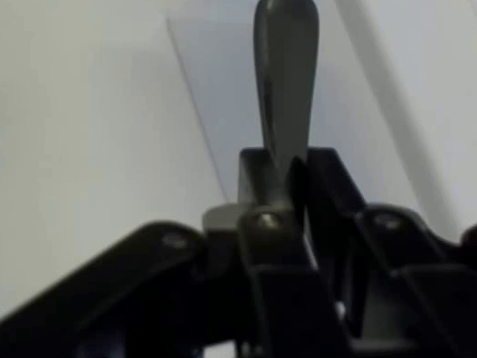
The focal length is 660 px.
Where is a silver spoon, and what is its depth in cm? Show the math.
Position in the image: (288, 46)
Endpoints: (257, 86), (314, 86)
Span in pixels = 314 − 257 = 57 px
True span ≈ 1.5 cm
Depth = focal length × true span ÷ span in pixels = 660 × 1.5 ÷ 57 = 17.4 cm
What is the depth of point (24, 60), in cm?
30.2
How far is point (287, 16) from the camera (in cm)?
17.5
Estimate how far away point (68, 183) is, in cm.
29.4
